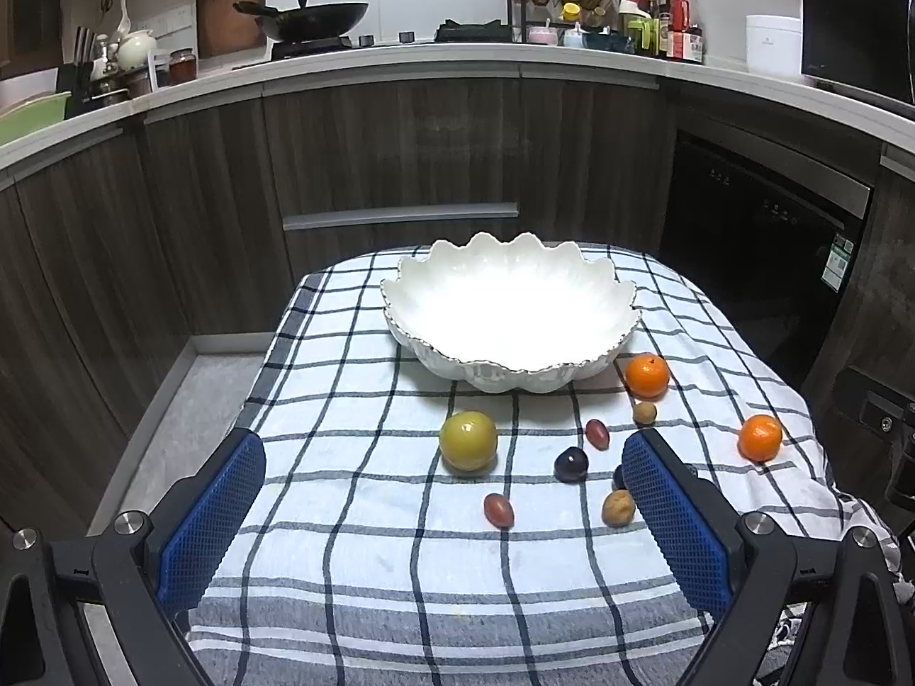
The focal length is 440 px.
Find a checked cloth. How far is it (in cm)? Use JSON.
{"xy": [368, 607], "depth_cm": 23.8}
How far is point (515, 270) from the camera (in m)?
0.57
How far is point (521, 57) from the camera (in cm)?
82.2
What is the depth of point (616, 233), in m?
1.08
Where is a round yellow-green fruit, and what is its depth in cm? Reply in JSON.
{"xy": [470, 431], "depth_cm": 32.6}
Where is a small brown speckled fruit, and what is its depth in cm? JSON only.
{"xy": [619, 505], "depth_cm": 27.8}
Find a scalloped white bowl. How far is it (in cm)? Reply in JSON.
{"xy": [497, 316], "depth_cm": 53.1}
